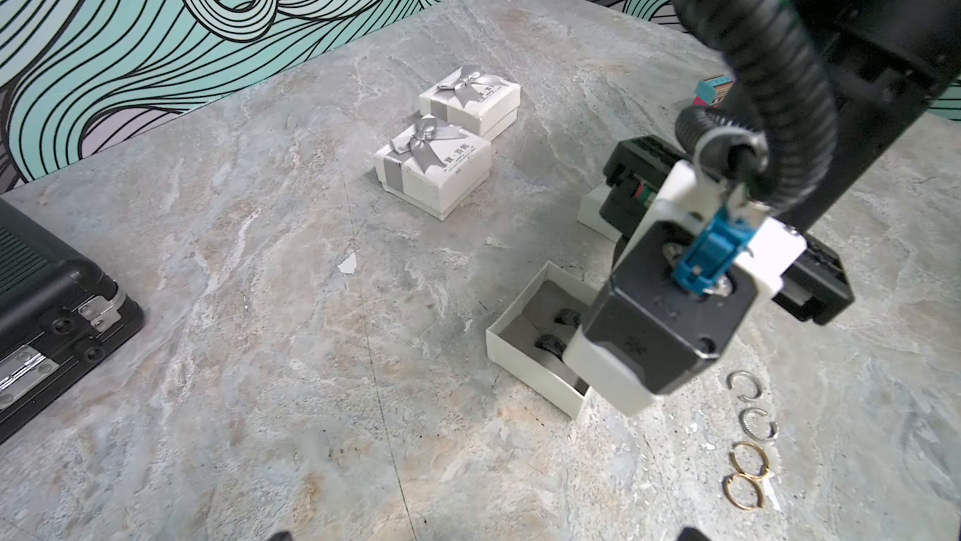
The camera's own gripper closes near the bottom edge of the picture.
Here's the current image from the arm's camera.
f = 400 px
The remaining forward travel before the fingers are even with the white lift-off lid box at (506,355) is 16 cm.
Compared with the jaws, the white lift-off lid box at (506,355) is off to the right.
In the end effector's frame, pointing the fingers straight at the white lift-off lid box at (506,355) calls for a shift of 1 cm right and 5 cm down.
